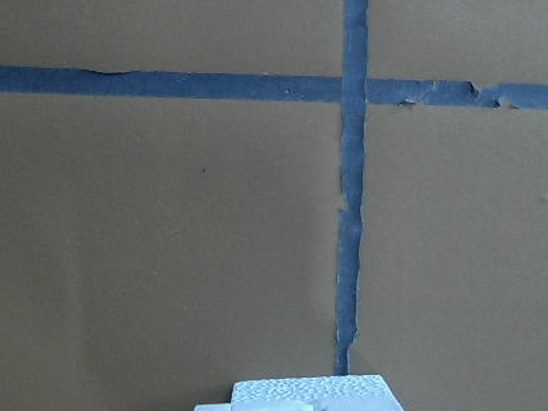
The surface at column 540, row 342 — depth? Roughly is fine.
25 cm
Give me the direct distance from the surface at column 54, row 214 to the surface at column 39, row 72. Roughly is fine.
5 cm
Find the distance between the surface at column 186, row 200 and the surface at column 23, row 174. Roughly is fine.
6 cm
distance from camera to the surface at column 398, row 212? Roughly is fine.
25 cm
